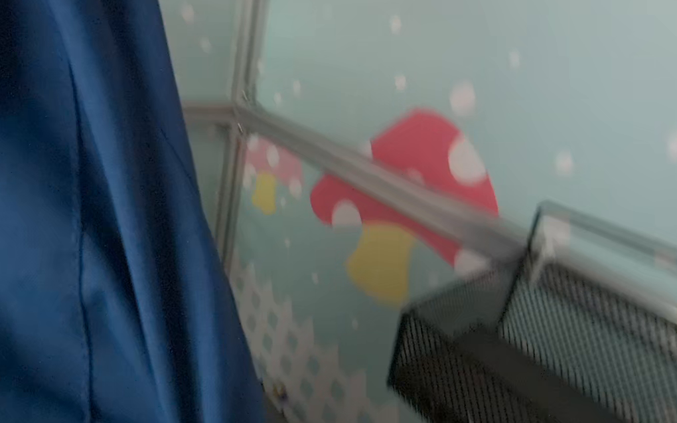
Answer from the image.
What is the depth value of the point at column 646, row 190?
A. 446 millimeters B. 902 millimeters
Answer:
A
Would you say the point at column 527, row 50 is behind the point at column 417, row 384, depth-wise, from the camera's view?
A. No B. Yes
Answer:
B
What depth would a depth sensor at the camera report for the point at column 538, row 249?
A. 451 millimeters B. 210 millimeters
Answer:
A
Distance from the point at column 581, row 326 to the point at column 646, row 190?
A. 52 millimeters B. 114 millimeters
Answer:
B
